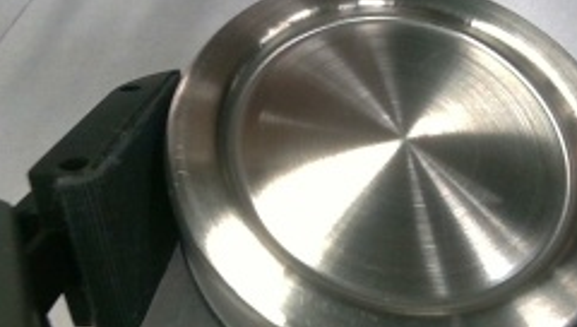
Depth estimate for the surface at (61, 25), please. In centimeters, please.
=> 13.2 cm or so.
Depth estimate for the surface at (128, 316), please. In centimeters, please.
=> 8.1 cm or so.
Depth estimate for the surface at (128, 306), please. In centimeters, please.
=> 8.1 cm or so.
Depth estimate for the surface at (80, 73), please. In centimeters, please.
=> 12.7 cm or so.
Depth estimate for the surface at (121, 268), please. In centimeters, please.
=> 7.8 cm or so.
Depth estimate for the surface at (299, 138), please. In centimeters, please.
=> 7.8 cm or so.
